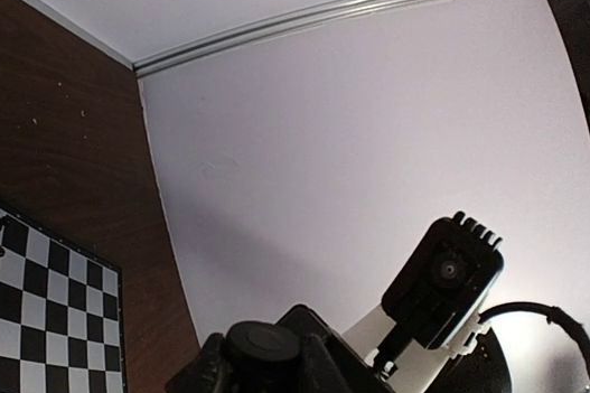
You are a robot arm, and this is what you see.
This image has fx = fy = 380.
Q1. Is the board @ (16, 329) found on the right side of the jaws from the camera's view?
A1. no

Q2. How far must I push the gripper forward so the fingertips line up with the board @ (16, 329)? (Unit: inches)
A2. 4.0 inches

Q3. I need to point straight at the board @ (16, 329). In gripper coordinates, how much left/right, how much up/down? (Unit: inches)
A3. 8.3 inches to the left; 6.0 inches down

